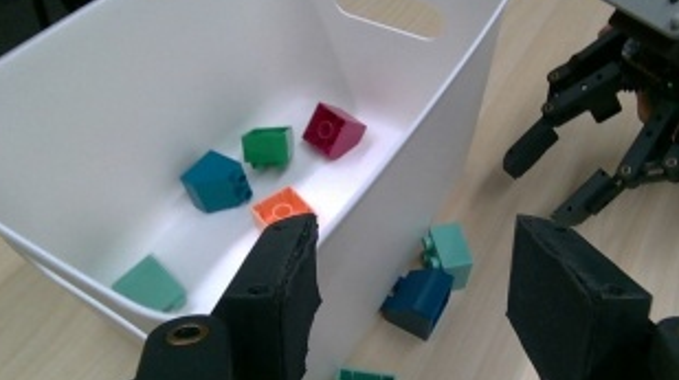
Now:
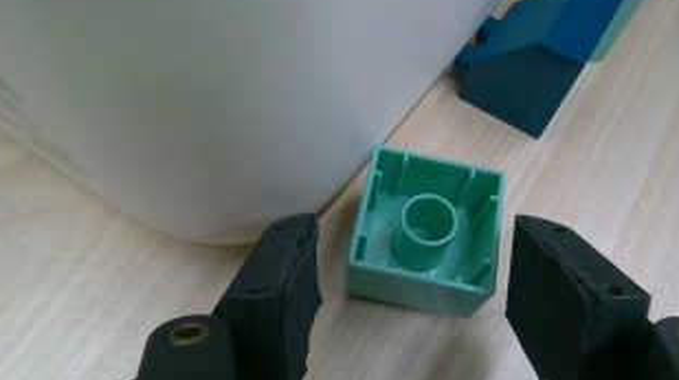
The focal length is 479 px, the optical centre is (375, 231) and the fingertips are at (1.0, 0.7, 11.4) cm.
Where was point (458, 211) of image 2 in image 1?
out of view
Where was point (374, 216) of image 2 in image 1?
out of view
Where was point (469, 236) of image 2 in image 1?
out of view
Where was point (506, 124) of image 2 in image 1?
[410, 333]
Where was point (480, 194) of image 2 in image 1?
out of view
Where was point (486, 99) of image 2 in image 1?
[399, 322]
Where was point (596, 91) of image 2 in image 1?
[461, 307]
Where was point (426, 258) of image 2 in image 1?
out of view
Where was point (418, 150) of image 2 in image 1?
[359, 366]
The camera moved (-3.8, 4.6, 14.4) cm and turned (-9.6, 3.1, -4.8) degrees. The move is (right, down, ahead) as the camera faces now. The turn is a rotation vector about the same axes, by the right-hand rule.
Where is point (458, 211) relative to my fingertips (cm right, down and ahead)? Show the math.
Match in image 1: out of view, so can't triangulate
Depth ≈ 11.4 cm
Right of the camera = (x - centre x) · depth / focal length = (458 - 375) · 11.4 / 479 = 2.0 cm
Down from the camera = (y - centre y) · depth / focal length = (211 - 231) · 11.4 / 479 = -0.5 cm
Offset = (right, down, depth) - fingertips = (2.0, -0.5, 11.4) - (1.0, 0.7, 11.4) = (1.0, -1.2, 0.0) cm
If I closed now, would that point be between the fingertips? maybe
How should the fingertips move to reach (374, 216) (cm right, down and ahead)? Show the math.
Match in image 1: out of view, so can't triangulate
Depth ≈ 11.2 cm
Right of the camera = (x - centre x) · depth / focal length = (374 - 375) · 11.2 / 479 = 0.0 cm
Down from the camera = (y - centre y) · depth / focal length = (216 - 231) · 11.2 / 479 = -0.4 cm
Offset = (right, down, depth) - fingertips = (0.0, -0.4, 11.2) - (1.0, 0.7, 11.4) = (-1.0, -1.1, -0.2) cm
If I closed now, would that point be between the fingertips? maybe
